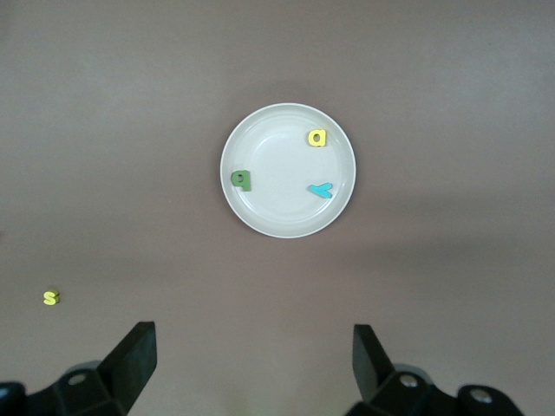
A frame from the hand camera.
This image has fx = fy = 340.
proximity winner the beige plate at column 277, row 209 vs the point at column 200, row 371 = beige plate at column 277, row 209
